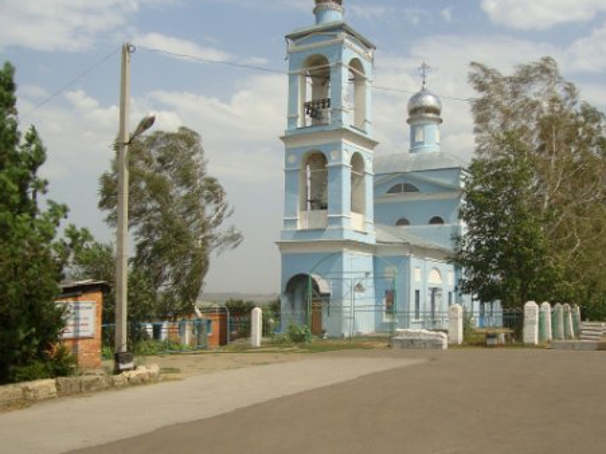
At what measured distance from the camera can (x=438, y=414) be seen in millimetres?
8546

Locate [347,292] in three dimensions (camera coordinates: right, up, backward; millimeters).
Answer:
(1876, -2752, -29388)

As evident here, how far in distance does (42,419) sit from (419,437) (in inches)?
198

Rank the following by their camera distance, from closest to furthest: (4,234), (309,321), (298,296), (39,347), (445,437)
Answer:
(445,437) < (4,234) < (39,347) < (309,321) < (298,296)

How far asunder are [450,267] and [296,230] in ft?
35.8

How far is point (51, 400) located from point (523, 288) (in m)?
18.5

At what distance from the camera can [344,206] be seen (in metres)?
29.7

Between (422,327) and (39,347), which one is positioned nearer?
(39,347)

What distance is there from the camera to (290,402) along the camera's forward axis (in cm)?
989

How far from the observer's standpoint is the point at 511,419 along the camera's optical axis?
809 cm

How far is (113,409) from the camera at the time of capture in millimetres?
9915

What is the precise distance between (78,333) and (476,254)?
605 inches

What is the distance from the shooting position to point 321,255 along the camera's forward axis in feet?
97.5

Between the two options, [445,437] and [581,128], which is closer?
[445,437]

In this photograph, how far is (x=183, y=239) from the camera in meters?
30.8

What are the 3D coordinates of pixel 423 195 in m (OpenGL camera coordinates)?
(6.81, 1.77, -39.19)

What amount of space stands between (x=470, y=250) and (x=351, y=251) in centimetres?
559

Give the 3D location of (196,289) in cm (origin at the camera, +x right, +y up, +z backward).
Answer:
(-467, -276, -3099)

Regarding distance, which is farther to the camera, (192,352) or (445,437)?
(192,352)

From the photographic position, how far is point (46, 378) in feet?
38.4

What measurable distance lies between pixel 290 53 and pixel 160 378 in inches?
794

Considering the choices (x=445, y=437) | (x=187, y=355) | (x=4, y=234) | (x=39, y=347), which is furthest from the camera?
(x=187, y=355)

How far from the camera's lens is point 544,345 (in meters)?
22.3
